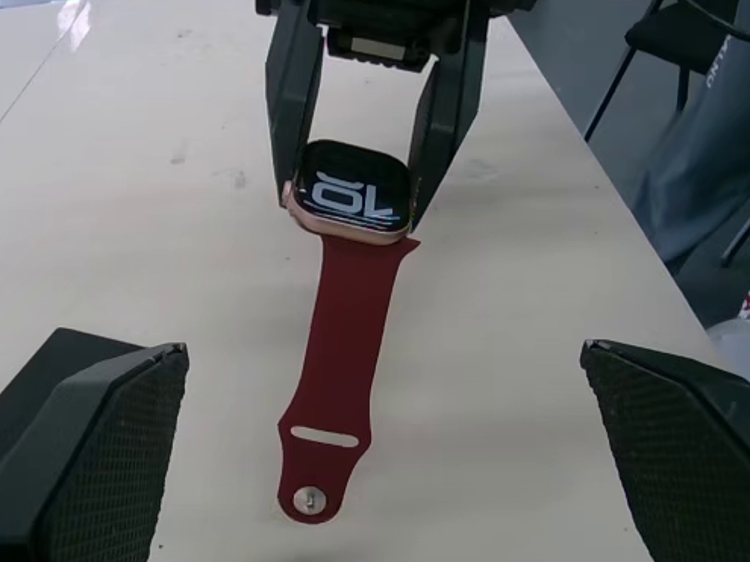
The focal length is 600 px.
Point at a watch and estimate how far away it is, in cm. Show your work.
Position in the image: (347, 194)
Endpoints: (345, 493), (352, 147)
Span in the image = √((352 - 345)² + (493 - 147)²) = 346 px
Physical span ≈ 10.3 cm
Distance from the camera = focal length · physical span / span in the image = 600 · 10.3 / 346 = 17.9 cm
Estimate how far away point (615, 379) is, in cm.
9.3
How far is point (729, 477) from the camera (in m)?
0.067
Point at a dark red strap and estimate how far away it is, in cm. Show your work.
Position in the image: (331, 402)
Endpoints: (302, 521), (368, 246)
Span in the image = √((368 - 302)² + (521 - 246)²) = 283 px
Physical span ≈ 8.2 cm
Distance from the camera = focal length · physical span / span in the image = 600 · 8.2 / 283 = 17.4 cm
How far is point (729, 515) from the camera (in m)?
0.068
